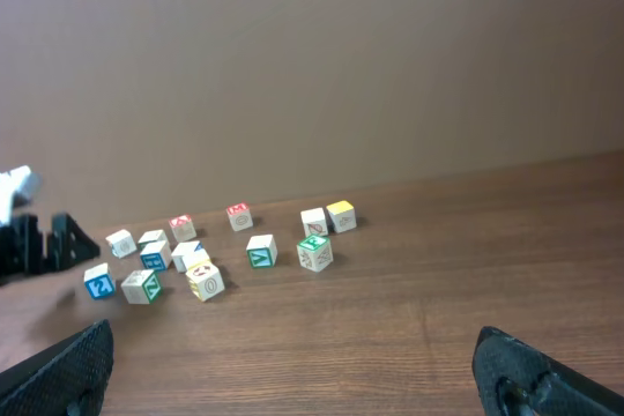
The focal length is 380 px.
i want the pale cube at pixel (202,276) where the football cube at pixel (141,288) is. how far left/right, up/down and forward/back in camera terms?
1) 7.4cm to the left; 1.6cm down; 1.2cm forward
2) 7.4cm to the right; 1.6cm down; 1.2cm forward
1
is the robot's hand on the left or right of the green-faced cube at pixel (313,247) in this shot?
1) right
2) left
2
